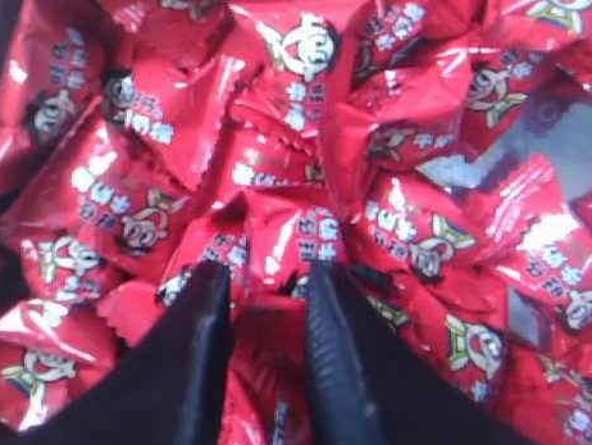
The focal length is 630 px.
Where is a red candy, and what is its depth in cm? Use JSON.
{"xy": [57, 55], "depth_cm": 13.1}
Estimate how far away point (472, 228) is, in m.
0.135
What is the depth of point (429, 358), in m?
0.131
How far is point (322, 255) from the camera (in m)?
0.125
